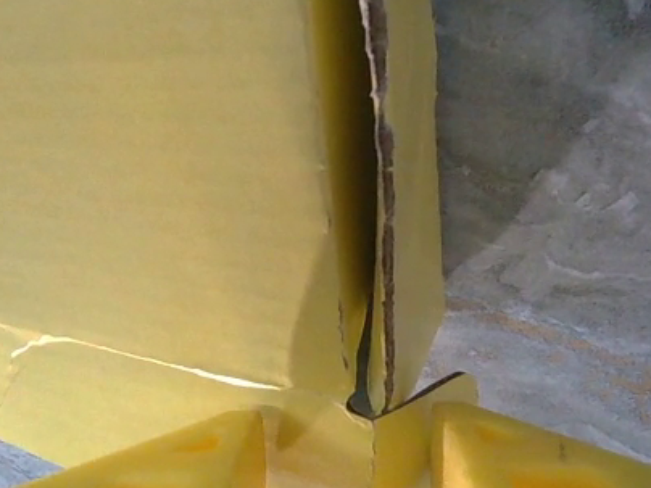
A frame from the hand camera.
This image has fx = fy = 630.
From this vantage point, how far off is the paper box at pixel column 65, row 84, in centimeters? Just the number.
10
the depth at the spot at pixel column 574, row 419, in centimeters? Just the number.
12
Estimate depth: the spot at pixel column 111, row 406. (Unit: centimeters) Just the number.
12
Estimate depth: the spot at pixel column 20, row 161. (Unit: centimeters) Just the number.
11
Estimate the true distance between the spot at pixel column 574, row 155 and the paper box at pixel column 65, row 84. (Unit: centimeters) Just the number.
8
